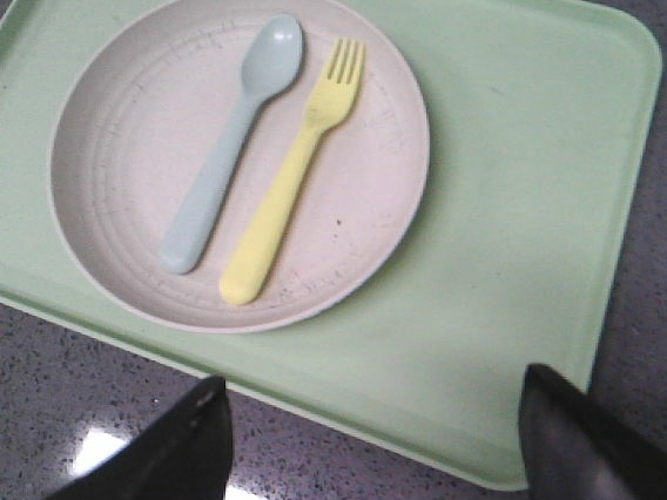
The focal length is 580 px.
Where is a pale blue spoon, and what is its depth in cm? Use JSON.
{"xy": [273, 61], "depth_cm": 33.2}
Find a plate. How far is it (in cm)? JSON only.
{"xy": [147, 108], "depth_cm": 33.3}
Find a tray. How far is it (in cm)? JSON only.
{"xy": [538, 81], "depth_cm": 33.1}
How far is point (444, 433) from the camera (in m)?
0.28
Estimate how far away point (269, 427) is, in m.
0.28
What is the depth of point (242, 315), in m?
0.29
